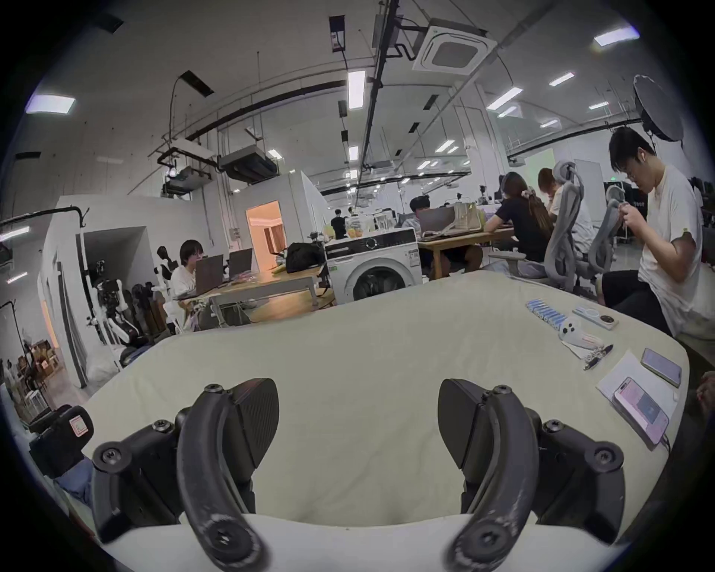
When you look at this picture and think about how far things are from the camera, which would you say is nearer, the surface at (303, 259) or the surface at (268, 209)? The surface at (303, 259)
When you look at this picture and think about how far things are from the camera, which would you say is nearer, the surface at (346, 409) or the surface at (436, 263)? The surface at (346, 409)
When you look at this picture and think about how far things are from the camera, which would you say is nearer, the surface at (403, 244) or the surface at (257, 350)? The surface at (257, 350)
Range to the surface at (302, 209)? 5.65m
What is the true 3D distance from the surface at (302, 209) to the surface at (436, 263)? 5.20m
